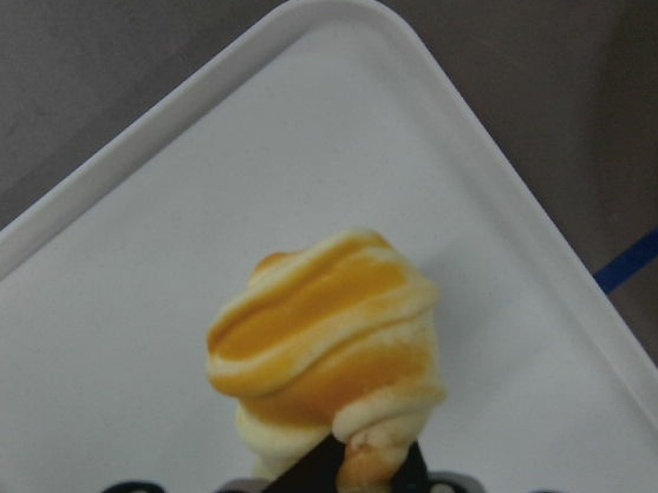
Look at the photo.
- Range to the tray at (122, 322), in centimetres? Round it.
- 20 centimeters, roughly.
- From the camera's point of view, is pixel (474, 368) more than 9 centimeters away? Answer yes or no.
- yes
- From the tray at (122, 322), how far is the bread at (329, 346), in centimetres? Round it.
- About 10 centimeters, straight-line.
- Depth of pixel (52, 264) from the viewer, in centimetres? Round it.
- 19 centimeters or so.
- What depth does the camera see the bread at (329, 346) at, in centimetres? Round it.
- I'd estimate 13 centimeters.
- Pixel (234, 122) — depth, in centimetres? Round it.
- 19 centimeters from the camera.
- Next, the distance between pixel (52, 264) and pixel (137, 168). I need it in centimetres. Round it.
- Looks like 5 centimeters.
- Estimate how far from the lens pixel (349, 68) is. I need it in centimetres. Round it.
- The depth is 19 centimeters.
